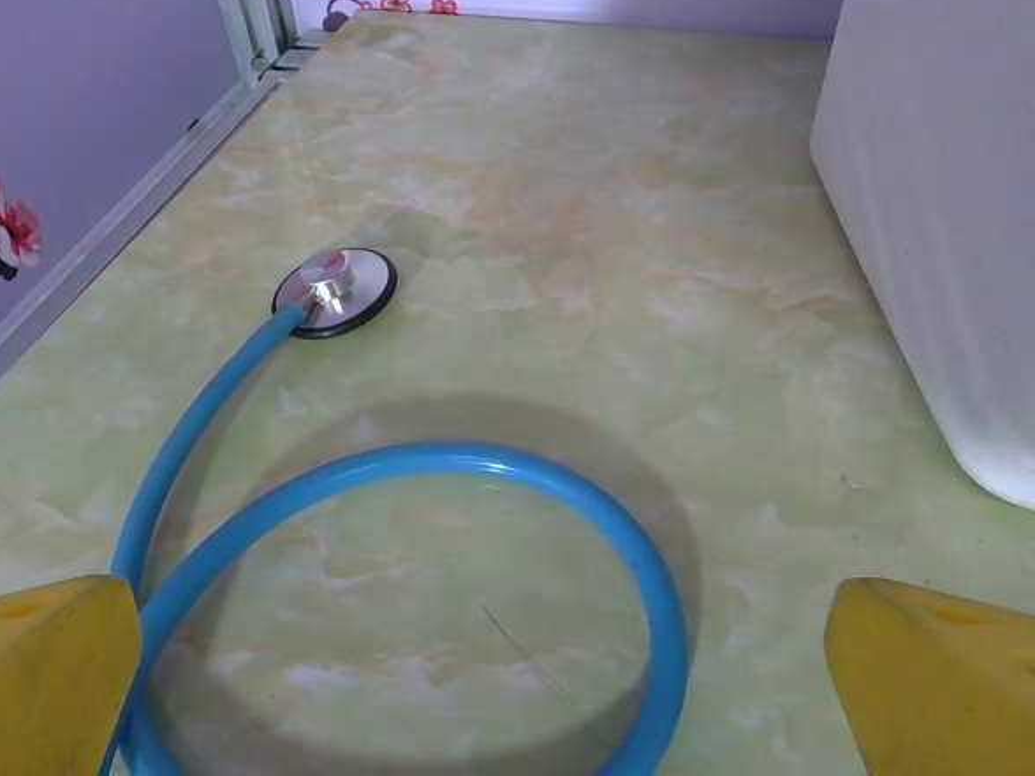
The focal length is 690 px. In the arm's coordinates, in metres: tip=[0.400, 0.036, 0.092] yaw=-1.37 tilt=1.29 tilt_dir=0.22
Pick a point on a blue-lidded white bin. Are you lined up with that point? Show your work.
Blue-lidded white bin: at (947, 196)
Spot straight below the gripper: (491, 742)
Error right in the picture ≈ 0.127 m
Error up in the picture ≈ 0.121 m
Picture right, in the arm's axes = (cos(yaw), sin(yaw)) = (cos(-1.37), sin(-1.37)) = (0.199, -0.980)
Picture up, in the arm's axes = (-sin(yaw), cos(yaw)) = (0.980, 0.199)
Move = error right × picture right + error up × picture up = 0.127 × (0.199, -0.980) + 0.121 × (0.980, 0.199) = (0.144, -0.100) m
New position = tip + move = (0.400, 0.036) + (0.144, -0.100) = (0.544, -0.064) m
Length of the move = √(0.144² + (-0.100)²) = 0.175 m
Lined up (within 0.02 m)? 0.175 ≥ 0.02, so no
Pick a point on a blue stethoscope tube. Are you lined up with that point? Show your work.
Blue stethoscope tube: at (604, 512)
Spot straight below the gripper: (491, 742)
Error right in the picture ≈ 0.029 m
Error up in the picture ≈ 0.053 m
Picture right, in the arm's axes = (cos(yaw), sin(yaw)) = (cos(-1.37), sin(-1.37)) = (0.199, -0.980)
Picture up, in the arm's axes = (-sin(yaw), cos(yaw)) = (0.980, 0.199)
Move = error right × picture right + error up × picture up = 0.029 × (0.199, -0.980) + 0.053 × (0.980, 0.199) = (0.058, -0.018) m
New position = tip + move = (0.400, 0.036) + (0.058, -0.018) = (0.458, 0.018) m
Length of the move = √(0.058² + (-0.018)²) = 0.061 m
Lined up (within 0.02 m)? 0.061 ≥ 0.02, so no
